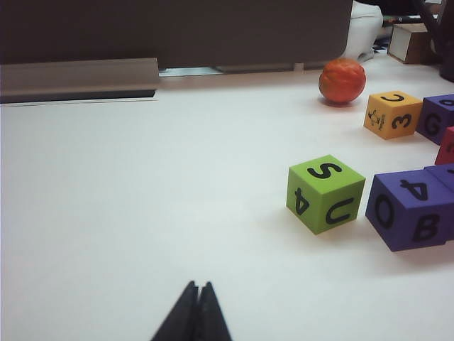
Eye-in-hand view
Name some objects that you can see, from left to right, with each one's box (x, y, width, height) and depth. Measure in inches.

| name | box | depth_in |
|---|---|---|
| black monitor | [0, 0, 353, 67] | 27.1 |
| green letter cube | [287, 155, 78, 79] | 11.1 |
| orange-red ball | [319, 58, 47, 45] | 21.0 |
| orange letter cube | [364, 91, 59, 48] | 17.3 |
| purple letter cube | [366, 170, 88, 81] | 10.2 |
| cardboard box | [388, 23, 54, 41] | 29.3 |
| purple letter cube | [416, 94, 38, 51] | 17.1 |

